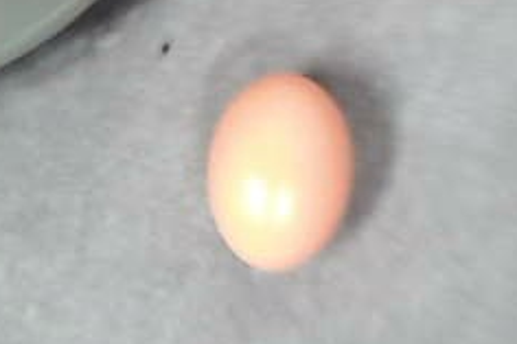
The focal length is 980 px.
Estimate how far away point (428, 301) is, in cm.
29.7
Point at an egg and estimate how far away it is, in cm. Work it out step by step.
Location: (281, 167)
Endpoints: (281, 73), (281, 270)
Span in pixels = 270 - 73 = 197 px
Actual span: about 5.8 cm
Distance = focal length * actual span / span in pixels = 980 * 5.8 / 197 = 28.9 cm
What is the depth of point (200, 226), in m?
0.323
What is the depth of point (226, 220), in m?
0.288
